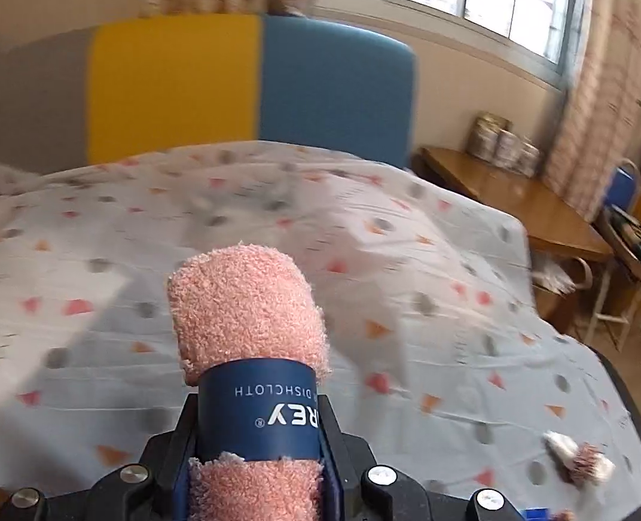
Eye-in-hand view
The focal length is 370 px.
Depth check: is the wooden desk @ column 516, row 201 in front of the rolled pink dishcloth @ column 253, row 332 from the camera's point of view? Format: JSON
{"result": false}
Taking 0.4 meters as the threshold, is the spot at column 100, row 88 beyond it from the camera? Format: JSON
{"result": true}
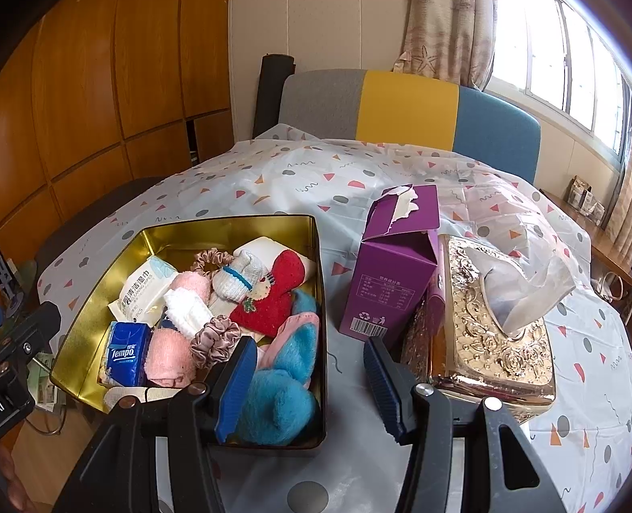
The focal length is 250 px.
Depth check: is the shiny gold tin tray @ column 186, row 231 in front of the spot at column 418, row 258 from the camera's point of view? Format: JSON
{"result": false}
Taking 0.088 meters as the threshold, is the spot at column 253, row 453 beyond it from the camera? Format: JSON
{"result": true}
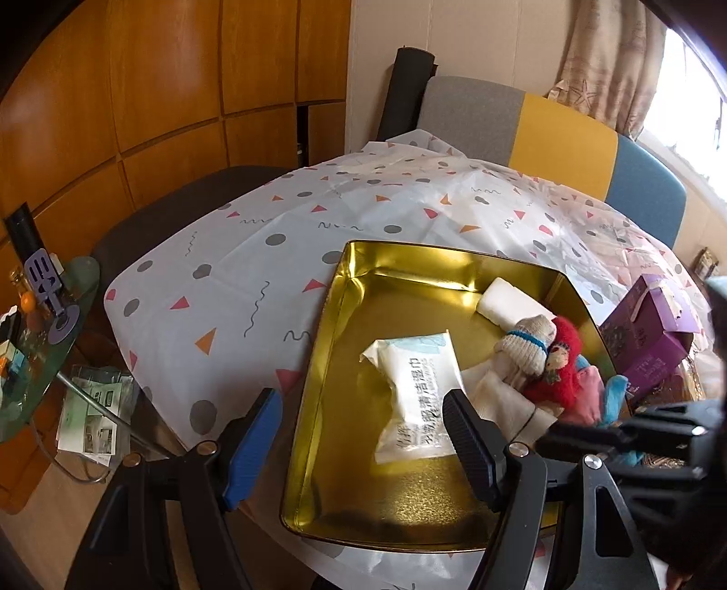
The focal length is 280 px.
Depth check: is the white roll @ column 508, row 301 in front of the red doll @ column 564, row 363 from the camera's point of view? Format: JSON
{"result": false}
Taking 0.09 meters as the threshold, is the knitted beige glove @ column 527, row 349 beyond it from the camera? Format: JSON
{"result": true}
